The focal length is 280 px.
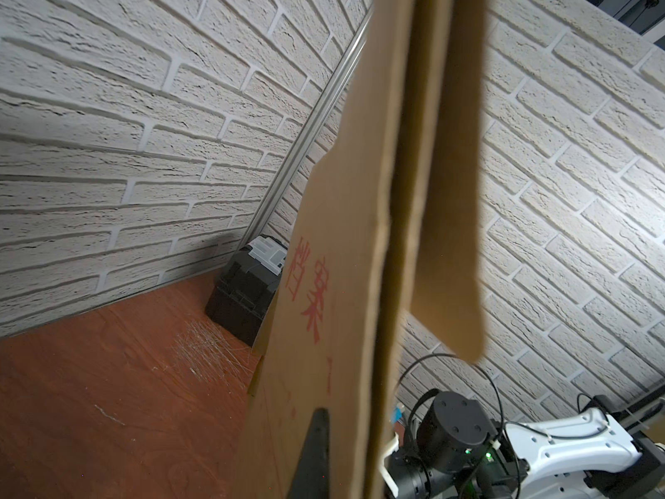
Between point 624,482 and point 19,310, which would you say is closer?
point 624,482

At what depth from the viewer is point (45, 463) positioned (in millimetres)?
343

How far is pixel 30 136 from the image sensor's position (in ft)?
1.03

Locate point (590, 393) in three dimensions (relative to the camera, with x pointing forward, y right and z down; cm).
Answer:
(67.2, 63.2, 32.9)

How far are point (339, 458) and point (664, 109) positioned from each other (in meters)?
0.85

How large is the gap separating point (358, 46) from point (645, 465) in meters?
0.88

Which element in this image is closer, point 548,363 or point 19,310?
point 19,310

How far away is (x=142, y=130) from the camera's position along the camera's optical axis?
16.28 inches

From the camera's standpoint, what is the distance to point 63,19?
11.00 inches

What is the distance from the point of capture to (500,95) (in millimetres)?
625

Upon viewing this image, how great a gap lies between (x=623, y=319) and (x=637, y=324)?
27mm

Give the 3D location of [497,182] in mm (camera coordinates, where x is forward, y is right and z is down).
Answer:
(656, 385, -144)

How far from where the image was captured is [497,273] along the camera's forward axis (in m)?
0.69

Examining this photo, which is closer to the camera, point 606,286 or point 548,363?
point 606,286

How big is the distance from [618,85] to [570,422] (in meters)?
0.60

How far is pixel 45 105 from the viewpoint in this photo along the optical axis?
308 millimetres

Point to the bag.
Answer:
[328,303]

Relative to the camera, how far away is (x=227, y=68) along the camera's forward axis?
46.2 cm
